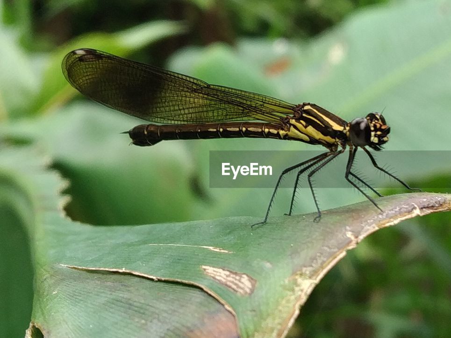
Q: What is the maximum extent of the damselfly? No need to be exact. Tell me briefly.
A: 35 mm.
